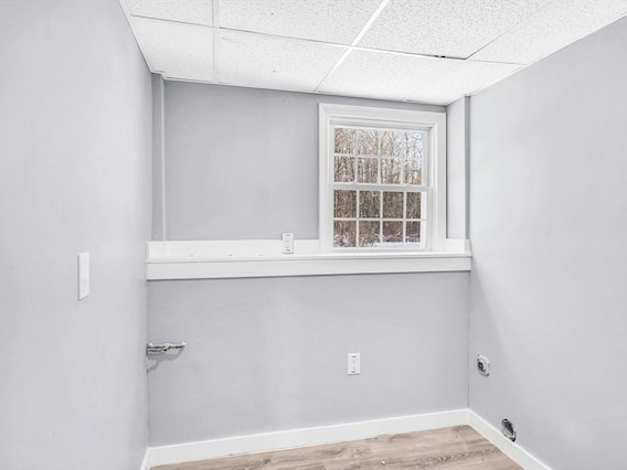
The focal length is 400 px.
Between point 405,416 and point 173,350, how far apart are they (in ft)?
4.99

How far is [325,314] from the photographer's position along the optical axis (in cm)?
247

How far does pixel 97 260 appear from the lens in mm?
1313

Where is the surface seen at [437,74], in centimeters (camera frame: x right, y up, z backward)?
(72, 93, -228)

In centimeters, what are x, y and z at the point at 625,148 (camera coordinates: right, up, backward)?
(128, 35, -159)

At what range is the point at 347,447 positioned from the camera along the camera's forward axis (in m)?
2.41

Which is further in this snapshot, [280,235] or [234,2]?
[280,235]

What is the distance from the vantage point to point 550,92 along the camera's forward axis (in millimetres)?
1966

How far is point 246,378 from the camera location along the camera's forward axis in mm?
2370

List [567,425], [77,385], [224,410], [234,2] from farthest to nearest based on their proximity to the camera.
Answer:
1. [224,410]
2. [567,425]
3. [234,2]
4. [77,385]

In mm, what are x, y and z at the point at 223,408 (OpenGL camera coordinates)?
(-524, -1016, -2340)

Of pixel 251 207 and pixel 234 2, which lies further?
pixel 251 207

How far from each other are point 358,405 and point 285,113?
1933 mm

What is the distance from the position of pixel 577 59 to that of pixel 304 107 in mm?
1520

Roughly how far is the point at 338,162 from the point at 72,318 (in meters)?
2.00

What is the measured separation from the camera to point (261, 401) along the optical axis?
239cm

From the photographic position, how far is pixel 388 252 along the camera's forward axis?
2838mm

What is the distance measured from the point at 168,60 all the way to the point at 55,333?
5.39 ft

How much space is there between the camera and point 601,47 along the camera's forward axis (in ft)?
5.59

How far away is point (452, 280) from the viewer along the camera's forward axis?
104 inches

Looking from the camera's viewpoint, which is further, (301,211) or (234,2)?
(301,211)

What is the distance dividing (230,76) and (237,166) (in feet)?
1.72

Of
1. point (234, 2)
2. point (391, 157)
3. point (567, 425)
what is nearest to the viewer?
point (234, 2)
